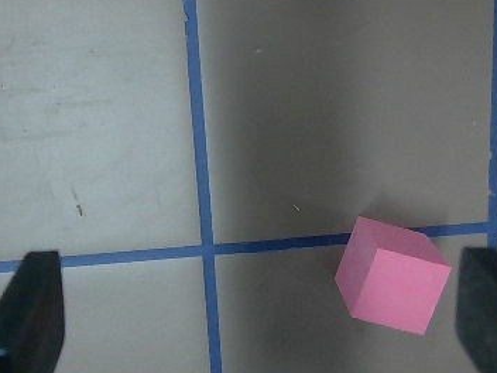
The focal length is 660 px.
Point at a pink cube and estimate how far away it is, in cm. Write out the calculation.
Position in the image: (393, 271)
Edges: (342, 260), (441, 293)
Span in pixels = √((441 - 342)² + (293 - 260)²) = 104 px
Actual span ≈ 7.9 cm
Distance = focal length · actual span / span in pixels = 660 · 7.9 / 104 = 50.1 cm
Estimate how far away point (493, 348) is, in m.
0.126
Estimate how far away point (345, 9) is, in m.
0.505
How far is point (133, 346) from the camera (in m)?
0.564
